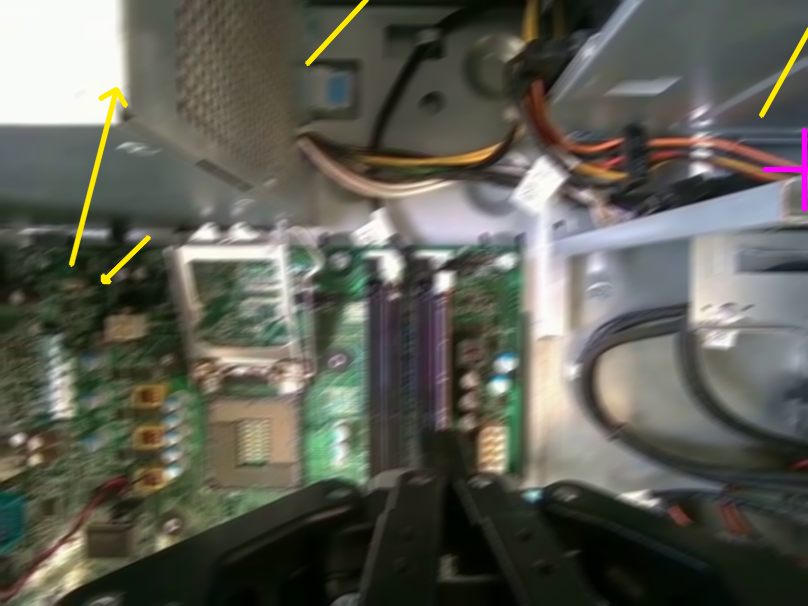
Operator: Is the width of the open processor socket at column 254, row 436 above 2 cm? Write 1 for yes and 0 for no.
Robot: 1
